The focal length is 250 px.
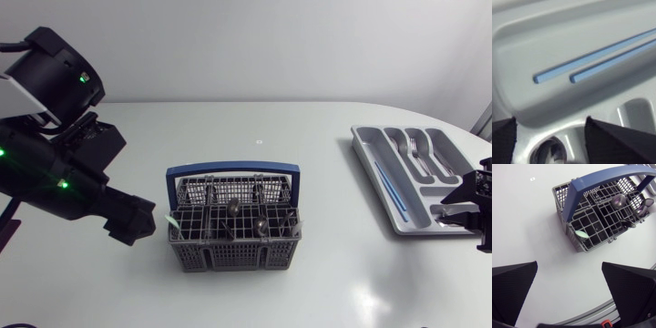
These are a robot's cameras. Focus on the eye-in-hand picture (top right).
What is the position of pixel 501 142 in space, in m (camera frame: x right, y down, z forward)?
(-0.033, 0.029, 0.109)

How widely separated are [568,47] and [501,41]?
0.202 feet

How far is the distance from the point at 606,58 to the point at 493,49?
10.8cm

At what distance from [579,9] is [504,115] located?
0.098m

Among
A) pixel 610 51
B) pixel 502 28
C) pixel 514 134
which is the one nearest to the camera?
pixel 514 134

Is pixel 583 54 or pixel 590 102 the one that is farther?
pixel 583 54

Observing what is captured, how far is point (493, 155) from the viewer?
9.9 cm

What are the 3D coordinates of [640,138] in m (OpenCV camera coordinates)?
(0.026, 0.022, 0.091)

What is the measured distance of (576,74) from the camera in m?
0.214

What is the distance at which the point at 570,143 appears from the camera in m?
0.206

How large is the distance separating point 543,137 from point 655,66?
0.466 feet

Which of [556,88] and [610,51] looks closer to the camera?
[556,88]

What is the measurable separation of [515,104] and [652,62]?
0.153 metres

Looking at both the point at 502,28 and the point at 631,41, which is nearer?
the point at 502,28

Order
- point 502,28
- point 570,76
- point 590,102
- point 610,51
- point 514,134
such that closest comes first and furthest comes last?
point 514,134 → point 502,28 → point 590,102 → point 570,76 → point 610,51

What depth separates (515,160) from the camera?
0.155m

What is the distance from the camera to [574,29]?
22.0 centimetres

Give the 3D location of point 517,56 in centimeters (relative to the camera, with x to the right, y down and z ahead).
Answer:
(-4.5, -2.0, 19.3)

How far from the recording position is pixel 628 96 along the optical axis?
19.1 cm

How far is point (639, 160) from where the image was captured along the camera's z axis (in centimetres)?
7.3

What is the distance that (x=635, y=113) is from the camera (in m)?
0.214

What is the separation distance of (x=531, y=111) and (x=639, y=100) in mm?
89

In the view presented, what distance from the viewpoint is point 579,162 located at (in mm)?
207
